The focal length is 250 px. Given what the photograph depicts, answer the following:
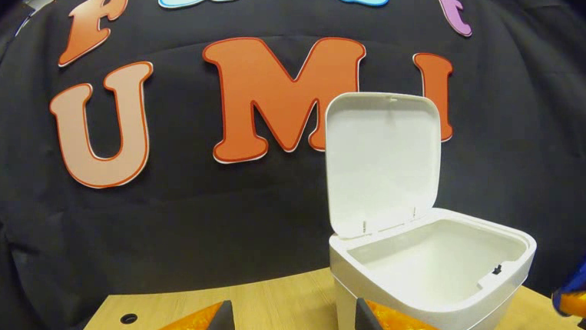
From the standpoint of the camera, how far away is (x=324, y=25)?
52.3 cm

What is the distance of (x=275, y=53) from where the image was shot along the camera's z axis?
515mm

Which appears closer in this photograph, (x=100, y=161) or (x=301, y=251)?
(x=100, y=161)

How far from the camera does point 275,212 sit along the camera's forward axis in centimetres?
58.4

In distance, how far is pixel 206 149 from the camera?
52.4 cm

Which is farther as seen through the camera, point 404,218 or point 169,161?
point 169,161

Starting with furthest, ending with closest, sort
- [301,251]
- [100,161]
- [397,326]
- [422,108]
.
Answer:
[301,251]
[100,161]
[422,108]
[397,326]

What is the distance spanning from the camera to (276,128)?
54.7 cm

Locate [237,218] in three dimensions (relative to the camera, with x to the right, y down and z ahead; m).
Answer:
(-0.133, 0.142, 0.565)

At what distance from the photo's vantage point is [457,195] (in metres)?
0.683

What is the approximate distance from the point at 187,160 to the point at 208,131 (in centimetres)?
8.8

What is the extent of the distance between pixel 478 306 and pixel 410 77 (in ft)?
2.137

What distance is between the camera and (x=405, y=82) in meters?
0.599

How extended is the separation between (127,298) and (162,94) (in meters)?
0.668

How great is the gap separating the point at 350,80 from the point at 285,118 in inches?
7.79

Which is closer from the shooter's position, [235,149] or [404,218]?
[404,218]

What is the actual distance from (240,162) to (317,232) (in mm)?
286

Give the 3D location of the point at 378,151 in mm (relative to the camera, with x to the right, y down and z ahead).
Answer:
(112, -23, 313)

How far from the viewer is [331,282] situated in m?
0.579

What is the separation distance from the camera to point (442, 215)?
0.335 m

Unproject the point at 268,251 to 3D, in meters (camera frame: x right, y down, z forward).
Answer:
(-0.064, 0.254, 0.598)

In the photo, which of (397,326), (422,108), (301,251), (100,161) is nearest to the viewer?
(397,326)

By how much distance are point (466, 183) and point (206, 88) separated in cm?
83.5
